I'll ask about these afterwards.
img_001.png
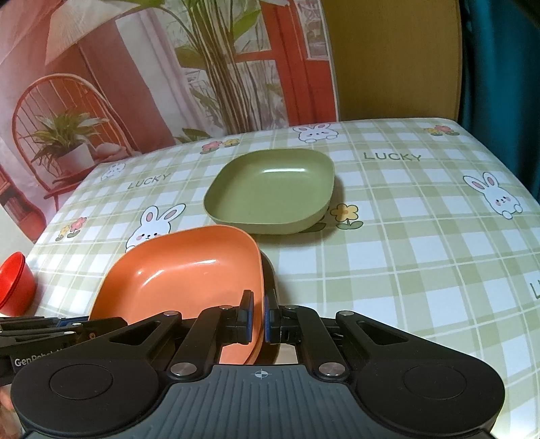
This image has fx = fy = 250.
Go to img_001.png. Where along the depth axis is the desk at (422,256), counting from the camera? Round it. 21 cm
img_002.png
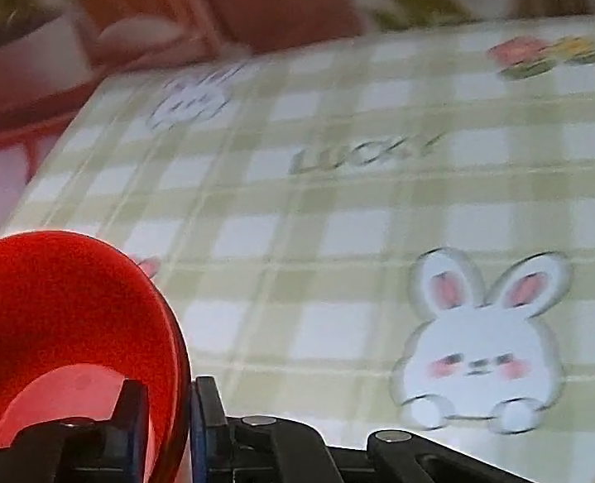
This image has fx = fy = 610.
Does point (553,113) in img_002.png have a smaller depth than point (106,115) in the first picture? yes
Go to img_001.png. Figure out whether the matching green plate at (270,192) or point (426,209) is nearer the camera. point (426,209)
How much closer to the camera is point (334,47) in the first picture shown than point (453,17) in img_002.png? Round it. 13 cm
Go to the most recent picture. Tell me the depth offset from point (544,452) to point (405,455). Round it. -14 cm
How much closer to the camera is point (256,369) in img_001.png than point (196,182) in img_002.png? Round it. 37 cm
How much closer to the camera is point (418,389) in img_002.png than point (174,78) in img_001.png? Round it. 19 cm
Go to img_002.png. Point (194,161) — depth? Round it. 44 cm
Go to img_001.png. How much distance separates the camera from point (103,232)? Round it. 36 cm
